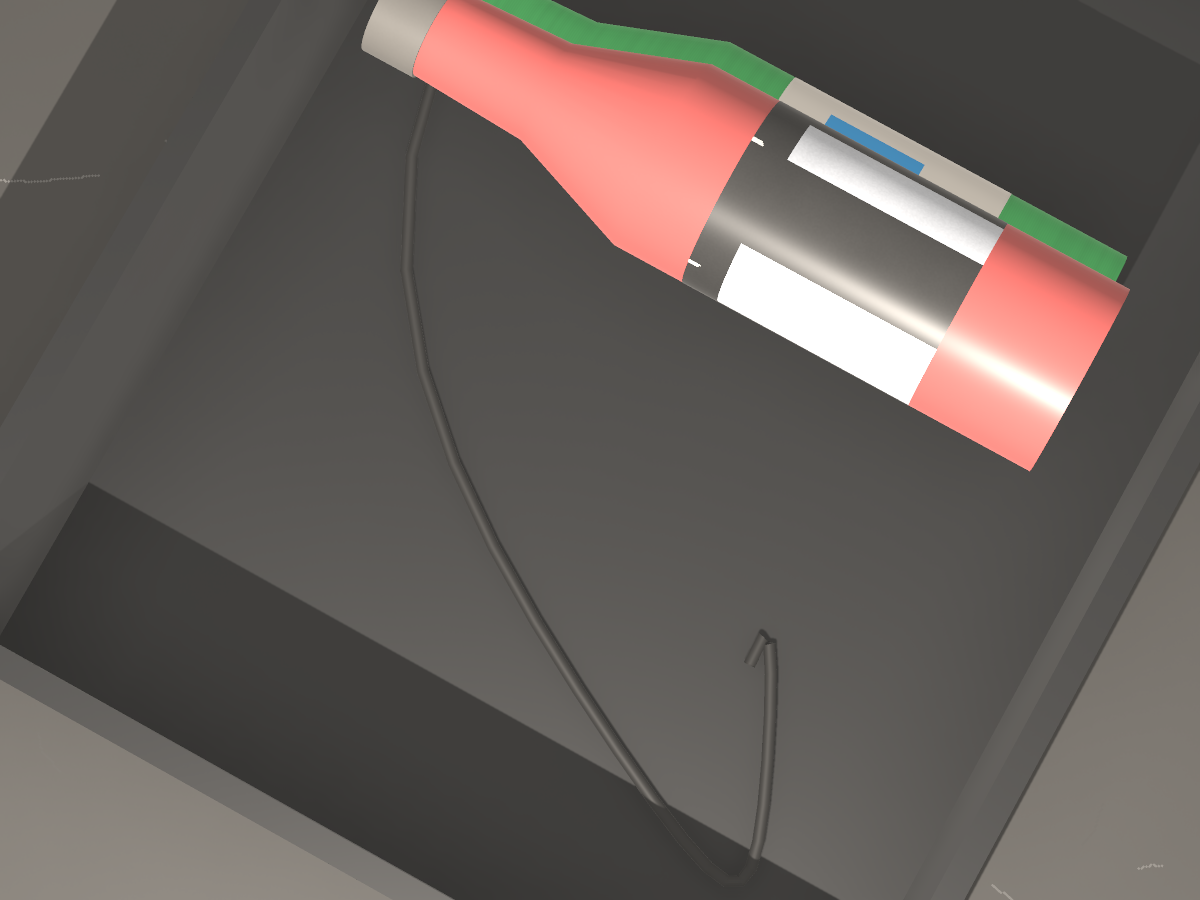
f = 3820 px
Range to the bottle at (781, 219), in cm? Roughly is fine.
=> 108
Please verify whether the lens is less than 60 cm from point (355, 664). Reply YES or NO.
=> NO
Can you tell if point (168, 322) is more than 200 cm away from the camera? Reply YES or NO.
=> NO
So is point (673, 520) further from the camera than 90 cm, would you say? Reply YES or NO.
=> YES
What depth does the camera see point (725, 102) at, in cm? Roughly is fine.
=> 109
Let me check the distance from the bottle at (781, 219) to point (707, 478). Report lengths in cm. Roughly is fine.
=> 13
